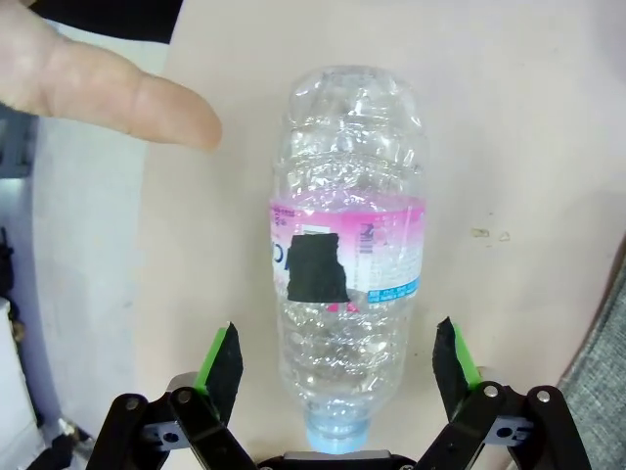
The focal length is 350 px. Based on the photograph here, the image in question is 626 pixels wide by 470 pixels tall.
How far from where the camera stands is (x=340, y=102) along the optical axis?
0.105 metres

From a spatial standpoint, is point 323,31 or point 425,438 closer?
point 323,31

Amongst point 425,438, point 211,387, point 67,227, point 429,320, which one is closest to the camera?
point 211,387

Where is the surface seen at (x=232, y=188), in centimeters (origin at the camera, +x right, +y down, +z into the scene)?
(-4.0, -2.4, 16.3)

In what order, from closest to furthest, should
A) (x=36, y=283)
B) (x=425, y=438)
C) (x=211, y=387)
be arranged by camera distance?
1. (x=211, y=387)
2. (x=425, y=438)
3. (x=36, y=283)

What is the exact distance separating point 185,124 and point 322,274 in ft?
0.321

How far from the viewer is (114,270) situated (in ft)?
3.816

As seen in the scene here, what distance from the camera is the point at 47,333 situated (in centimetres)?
130.8

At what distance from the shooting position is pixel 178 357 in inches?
7.54

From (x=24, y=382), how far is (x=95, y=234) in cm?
115.6

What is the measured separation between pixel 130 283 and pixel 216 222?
1.191 m

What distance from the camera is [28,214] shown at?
1.167m

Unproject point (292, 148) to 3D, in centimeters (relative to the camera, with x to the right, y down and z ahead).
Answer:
(-0.8, -3.0, 11.3)

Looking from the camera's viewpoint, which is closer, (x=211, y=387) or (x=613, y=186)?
(x=211, y=387)

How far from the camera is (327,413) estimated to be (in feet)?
0.466

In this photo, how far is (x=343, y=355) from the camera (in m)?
0.128

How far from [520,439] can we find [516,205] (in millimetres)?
111

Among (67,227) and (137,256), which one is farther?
(67,227)

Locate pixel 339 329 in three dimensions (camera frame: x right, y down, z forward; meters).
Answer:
(0.008, 0.032, 0.124)

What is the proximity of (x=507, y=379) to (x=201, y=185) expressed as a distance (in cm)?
20.1

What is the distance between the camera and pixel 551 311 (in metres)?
0.166

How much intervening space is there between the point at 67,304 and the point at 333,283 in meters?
1.572

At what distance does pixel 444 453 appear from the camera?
69mm
